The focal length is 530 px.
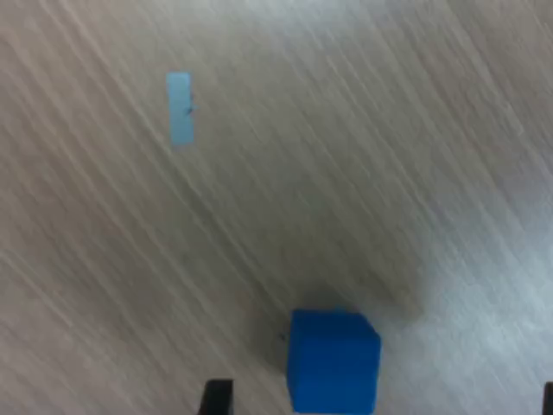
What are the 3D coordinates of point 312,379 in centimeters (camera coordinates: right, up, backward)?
(1.1, -5.2, -16.3)

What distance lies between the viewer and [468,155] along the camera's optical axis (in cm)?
18.4

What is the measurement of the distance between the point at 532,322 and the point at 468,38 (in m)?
0.10

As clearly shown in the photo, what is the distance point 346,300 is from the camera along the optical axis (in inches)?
7.39

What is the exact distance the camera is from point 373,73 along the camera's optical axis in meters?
0.18

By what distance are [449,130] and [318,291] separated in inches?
2.84

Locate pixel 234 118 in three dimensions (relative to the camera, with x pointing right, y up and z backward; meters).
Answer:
(-0.014, 0.031, -0.177)

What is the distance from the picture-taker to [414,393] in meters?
0.19

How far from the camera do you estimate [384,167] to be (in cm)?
18.3

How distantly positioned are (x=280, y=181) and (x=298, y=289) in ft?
0.13

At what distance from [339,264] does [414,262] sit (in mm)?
27

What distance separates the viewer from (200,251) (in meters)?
0.18

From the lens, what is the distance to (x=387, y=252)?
18.7 centimetres

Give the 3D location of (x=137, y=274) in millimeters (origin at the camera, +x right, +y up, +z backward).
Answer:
(-47, -22, -182)

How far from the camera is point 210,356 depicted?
187mm

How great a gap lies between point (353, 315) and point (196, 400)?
0.06 metres

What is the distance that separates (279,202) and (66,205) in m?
0.07

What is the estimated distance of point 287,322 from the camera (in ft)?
0.61
